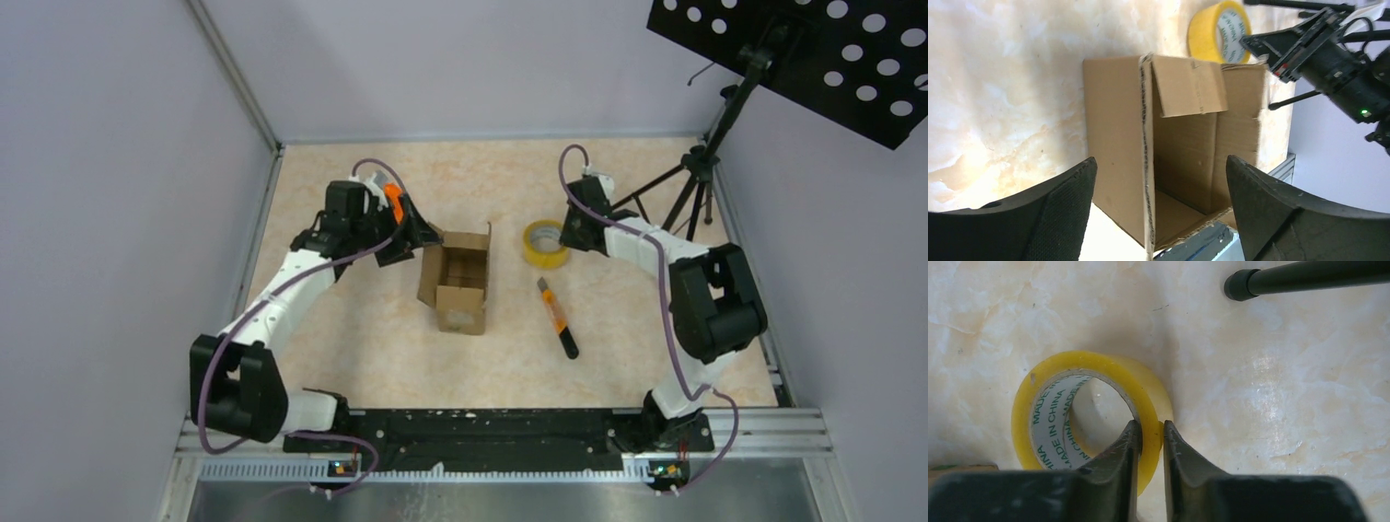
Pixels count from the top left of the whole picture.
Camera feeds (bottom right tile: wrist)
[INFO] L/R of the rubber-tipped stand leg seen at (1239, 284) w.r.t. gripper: right
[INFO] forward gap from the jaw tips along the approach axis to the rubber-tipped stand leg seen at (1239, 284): 6.3 centimeters
